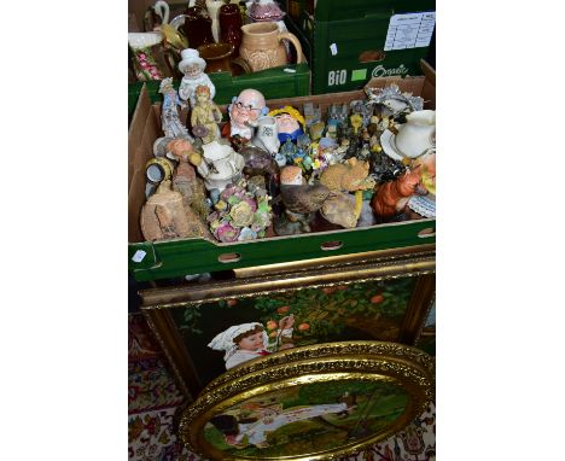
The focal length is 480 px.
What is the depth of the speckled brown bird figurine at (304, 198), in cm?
91.8
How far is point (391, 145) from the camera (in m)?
1.009
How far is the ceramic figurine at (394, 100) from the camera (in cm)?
108.7
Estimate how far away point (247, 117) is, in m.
1.038
